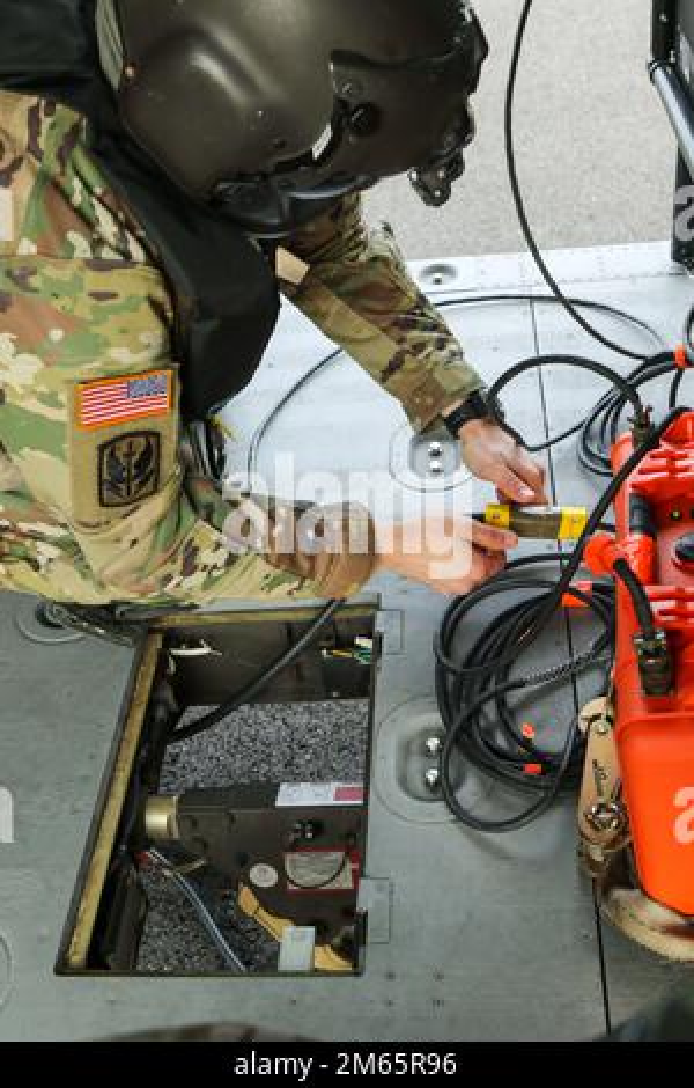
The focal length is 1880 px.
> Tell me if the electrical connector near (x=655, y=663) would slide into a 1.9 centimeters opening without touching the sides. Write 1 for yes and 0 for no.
0
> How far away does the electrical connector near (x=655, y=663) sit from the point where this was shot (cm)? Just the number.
169.3
